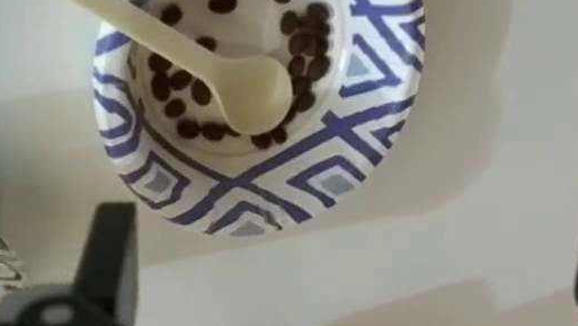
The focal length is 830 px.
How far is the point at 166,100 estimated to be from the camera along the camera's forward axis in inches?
14.04

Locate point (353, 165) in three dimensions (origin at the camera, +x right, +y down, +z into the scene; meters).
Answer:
(0.028, 0.001, 0.377)

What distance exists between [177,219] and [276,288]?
0.354 ft

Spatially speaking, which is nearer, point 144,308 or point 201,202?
point 201,202

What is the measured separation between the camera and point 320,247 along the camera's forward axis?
17.16 inches

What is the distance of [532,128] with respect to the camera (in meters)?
0.473

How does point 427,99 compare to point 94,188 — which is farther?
point 427,99

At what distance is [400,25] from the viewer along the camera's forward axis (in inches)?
14.33

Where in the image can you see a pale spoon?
(195, 54)

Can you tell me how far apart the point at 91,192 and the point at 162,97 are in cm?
5.4

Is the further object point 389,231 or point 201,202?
point 389,231

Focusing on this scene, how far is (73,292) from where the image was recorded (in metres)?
0.118

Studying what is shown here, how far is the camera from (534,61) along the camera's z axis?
455mm

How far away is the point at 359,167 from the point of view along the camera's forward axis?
37.7cm

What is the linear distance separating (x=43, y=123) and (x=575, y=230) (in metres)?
0.334

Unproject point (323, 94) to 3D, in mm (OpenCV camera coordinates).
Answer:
(16, -32, 390)

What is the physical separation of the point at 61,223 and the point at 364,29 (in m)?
0.161

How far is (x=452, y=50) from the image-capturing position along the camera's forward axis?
427 mm
